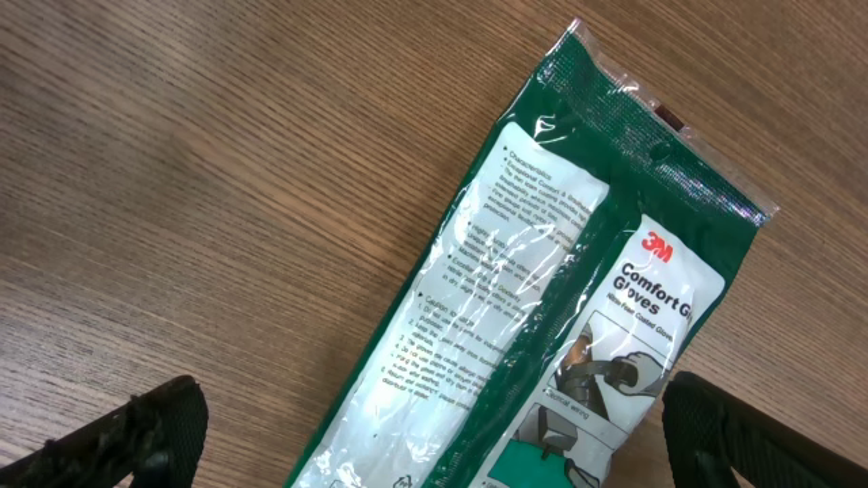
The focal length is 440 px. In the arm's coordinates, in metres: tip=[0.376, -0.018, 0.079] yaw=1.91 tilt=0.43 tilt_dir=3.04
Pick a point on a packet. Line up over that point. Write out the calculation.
Packet: at (562, 292)
Spot straight below the gripper: (393, 318)
Error right in the picture ≈ 0.071 m
Error up in the picture ≈ 0.009 m
Picture right, in the arm's axes = (cos(yaw), sin(yaw)) = (cos(1.91), sin(1.91)) = (-0.333, 0.943)
Picture up, in the arm's axes = (-sin(yaw), cos(yaw)) = (-0.943, -0.333)
Move = error right × picture right + error up × picture up = 0.071 × (-0.333, 0.943) + 0.009 × (-0.943, -0.333) = (-0.032, 0.064) m
Target = tip + move = (0.376, -0.018) + (-0.032, 0.064) = (0.344, 0.046) m
Length of the move = √((-0.032)² + 0.064²) = 0.072 m
Lined up to begin with (within 0.02 m)? 0.072 ≥ 0.02, so no
